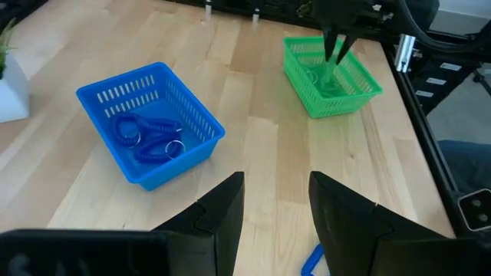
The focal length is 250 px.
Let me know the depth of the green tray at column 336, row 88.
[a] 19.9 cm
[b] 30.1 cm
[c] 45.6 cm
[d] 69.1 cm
[c]
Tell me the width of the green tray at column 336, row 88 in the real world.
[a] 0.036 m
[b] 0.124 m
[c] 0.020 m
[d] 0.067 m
[b]
